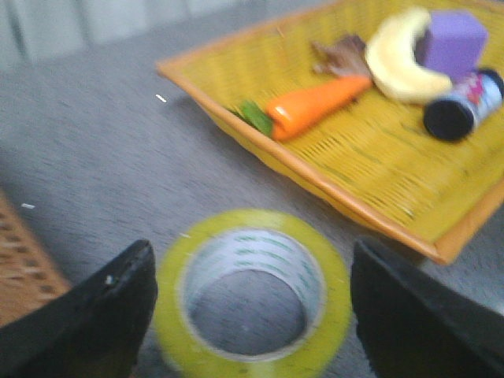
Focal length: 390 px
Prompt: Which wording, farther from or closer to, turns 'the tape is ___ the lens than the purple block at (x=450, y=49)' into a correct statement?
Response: Closer to

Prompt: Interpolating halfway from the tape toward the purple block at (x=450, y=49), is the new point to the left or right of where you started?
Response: Right

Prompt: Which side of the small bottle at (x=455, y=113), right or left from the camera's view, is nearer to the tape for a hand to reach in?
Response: Left

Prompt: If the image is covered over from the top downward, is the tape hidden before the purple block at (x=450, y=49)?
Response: No

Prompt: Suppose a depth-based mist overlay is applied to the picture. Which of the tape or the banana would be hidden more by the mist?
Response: The banana

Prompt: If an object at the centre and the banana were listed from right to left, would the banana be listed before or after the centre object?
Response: Before

